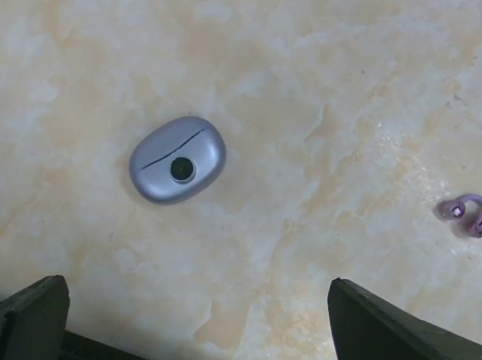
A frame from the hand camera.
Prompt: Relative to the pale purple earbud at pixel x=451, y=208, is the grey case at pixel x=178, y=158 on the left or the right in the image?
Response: Left

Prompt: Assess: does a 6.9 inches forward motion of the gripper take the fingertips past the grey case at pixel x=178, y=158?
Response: Yes

